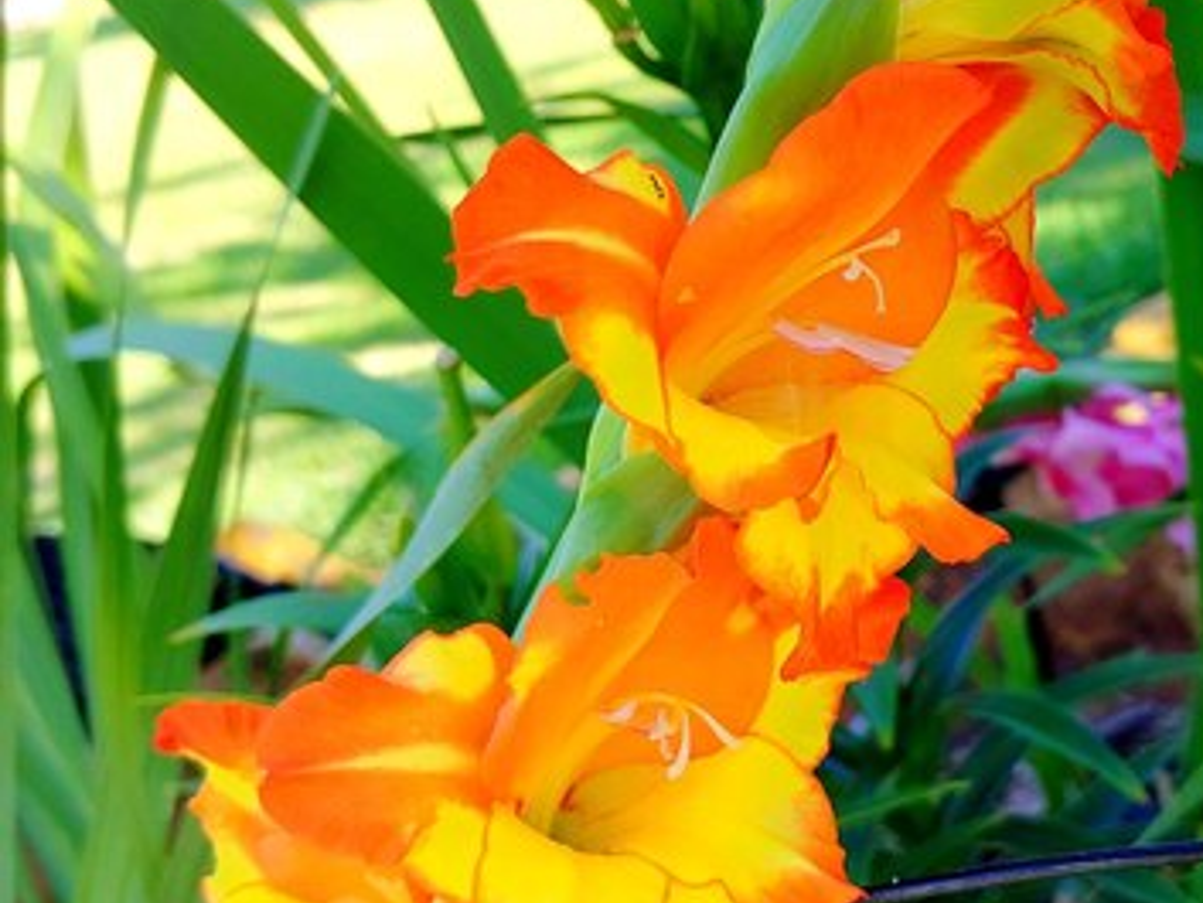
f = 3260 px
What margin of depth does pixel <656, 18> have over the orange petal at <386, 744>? 363 millimeters
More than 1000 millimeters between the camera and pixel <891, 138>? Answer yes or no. no
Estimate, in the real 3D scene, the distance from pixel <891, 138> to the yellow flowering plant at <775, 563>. 83 millimeters
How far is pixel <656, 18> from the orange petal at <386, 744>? 406 millimeters
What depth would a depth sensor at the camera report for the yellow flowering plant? 604 millimeters
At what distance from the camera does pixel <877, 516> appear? 612 millimeters
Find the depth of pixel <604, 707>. 616 millimeters
